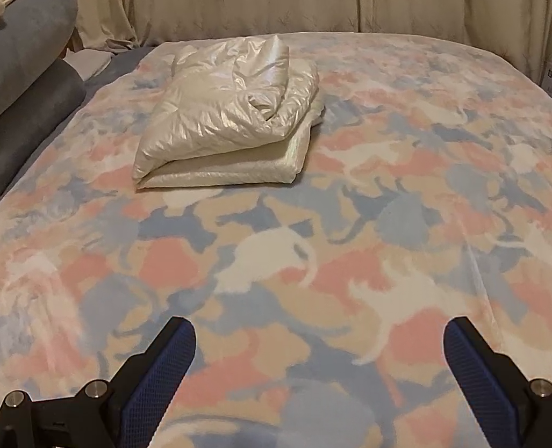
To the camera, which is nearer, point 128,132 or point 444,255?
point 444,255

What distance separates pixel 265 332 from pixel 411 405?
19.0cm

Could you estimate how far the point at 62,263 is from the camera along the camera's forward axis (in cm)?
47.1

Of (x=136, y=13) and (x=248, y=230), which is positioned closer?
(x=248, y=230)

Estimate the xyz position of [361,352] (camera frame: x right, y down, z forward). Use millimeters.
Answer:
(96, 148, 352)

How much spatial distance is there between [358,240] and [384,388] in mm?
220

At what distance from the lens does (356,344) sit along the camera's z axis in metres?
0.361

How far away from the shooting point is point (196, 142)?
0.538m

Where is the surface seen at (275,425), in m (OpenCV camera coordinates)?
(-0.007, 0.208, 0.300)

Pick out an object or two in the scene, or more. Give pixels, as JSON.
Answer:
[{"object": "bed", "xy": [382, 260]}]

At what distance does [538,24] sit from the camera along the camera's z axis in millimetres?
985

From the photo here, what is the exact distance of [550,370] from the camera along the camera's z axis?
0.277 metres

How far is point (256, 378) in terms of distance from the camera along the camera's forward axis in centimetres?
34.2

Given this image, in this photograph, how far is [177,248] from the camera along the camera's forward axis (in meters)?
0.486

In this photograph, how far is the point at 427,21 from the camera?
135.8 cm

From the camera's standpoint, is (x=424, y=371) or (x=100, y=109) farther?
(x=100, y=109)

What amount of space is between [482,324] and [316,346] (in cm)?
21.5

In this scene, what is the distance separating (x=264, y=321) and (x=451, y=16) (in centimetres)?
174.3
